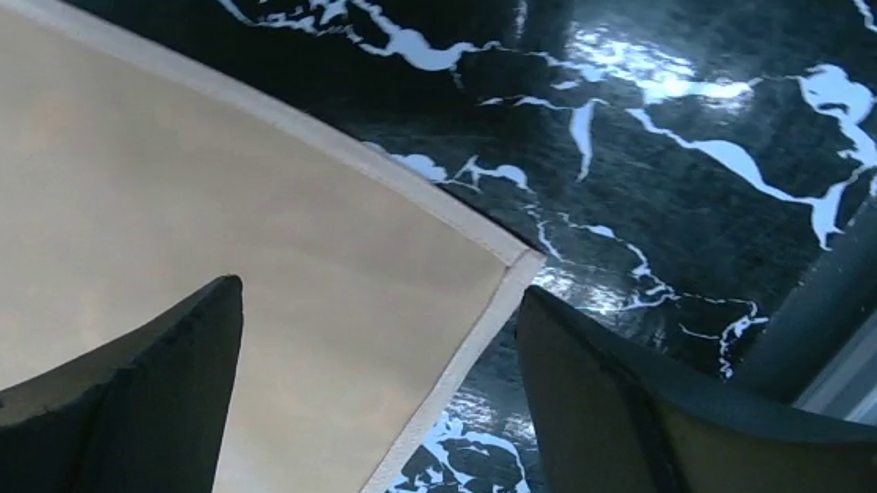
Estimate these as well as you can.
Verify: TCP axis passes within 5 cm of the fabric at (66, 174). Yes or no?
no
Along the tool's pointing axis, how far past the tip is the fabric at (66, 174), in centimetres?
5.6 cm
